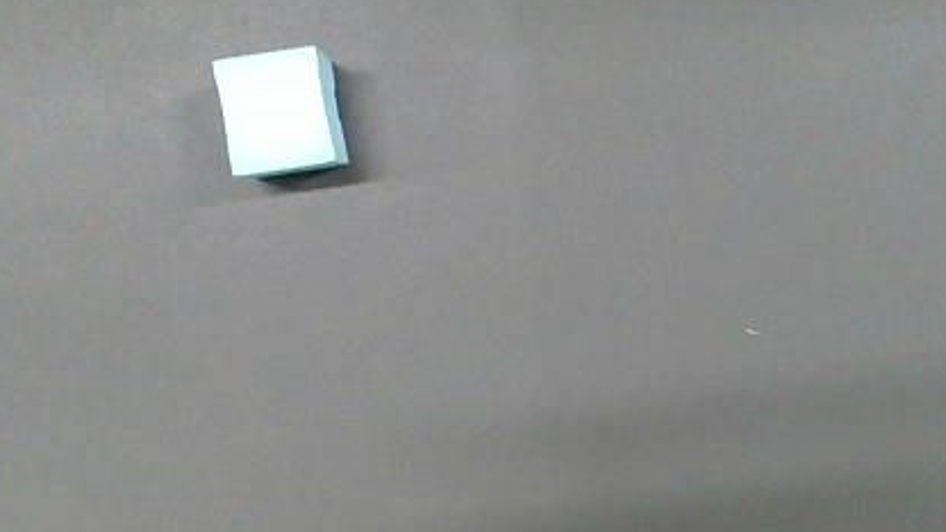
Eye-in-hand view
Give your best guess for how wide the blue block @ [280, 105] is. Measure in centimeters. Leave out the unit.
6.3
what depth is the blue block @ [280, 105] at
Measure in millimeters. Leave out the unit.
483
